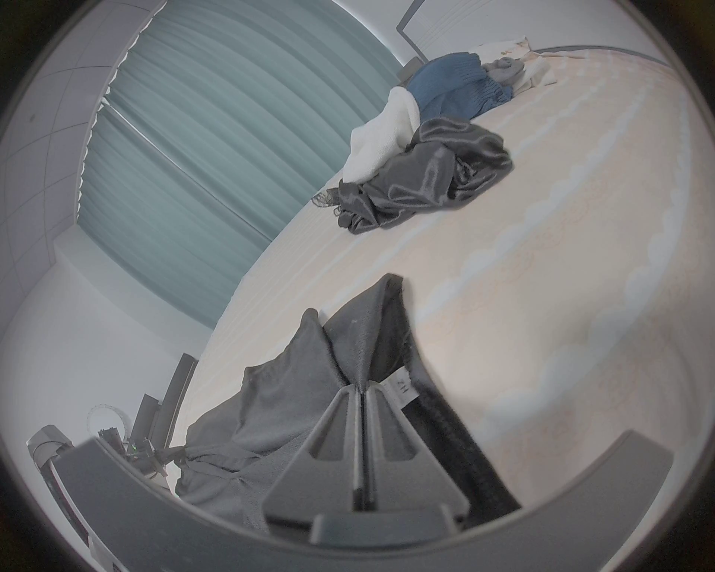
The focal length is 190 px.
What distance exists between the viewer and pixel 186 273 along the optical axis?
1.587 m

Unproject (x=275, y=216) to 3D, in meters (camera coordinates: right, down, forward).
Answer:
(-0.676, -0.577, 1.466)

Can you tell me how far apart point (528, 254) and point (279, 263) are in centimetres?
58.1

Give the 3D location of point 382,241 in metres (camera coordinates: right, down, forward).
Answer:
(0.028, -0.049, 0.208)

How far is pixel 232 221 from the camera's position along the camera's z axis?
1.410 metres

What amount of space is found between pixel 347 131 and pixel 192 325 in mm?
2664

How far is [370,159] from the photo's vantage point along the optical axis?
23.6 centimetres

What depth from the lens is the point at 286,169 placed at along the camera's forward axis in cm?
126.8

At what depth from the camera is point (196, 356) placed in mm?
1801

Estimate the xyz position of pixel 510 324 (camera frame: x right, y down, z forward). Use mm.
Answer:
(75, 19, 79)

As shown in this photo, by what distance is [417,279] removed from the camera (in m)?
0.141

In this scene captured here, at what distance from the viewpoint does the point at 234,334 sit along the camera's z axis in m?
0.493

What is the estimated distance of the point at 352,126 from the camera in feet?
3.761

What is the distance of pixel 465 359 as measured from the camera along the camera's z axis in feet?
0.282

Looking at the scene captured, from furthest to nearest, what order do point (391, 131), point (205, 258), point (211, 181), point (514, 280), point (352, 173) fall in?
1. point (205, 258)
2. point (211, 181)
3. point (352, 173)
4. point (391, 131)
5. point (514, 280)

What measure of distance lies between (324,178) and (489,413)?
158.6cm

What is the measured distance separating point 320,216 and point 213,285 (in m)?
1.861

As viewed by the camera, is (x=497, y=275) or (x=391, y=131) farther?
(x=391, y=131)

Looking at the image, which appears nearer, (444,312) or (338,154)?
(444,312)

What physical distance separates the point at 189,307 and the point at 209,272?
668 mm

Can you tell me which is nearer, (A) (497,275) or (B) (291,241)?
(A) (497,275)

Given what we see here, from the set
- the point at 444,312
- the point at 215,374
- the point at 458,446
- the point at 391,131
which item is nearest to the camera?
the point at 458,446

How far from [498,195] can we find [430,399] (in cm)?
15.6
